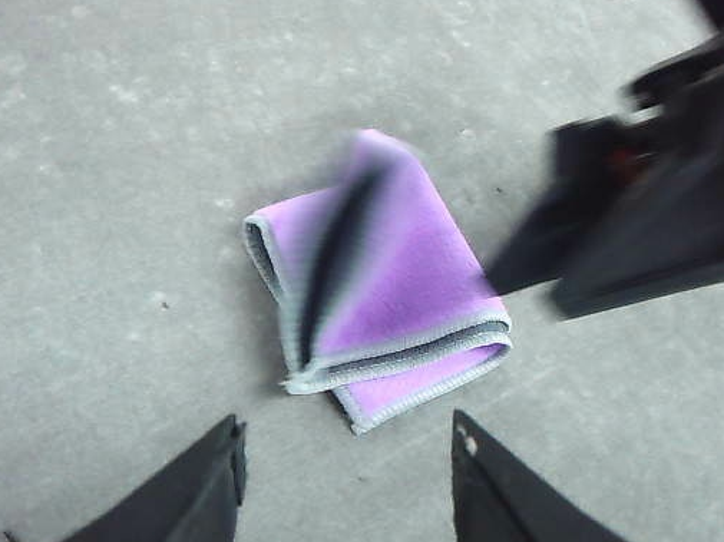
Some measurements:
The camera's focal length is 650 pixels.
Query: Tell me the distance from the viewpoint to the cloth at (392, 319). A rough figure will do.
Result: 0.32 metres
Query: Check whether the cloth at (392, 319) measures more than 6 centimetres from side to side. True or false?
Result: true
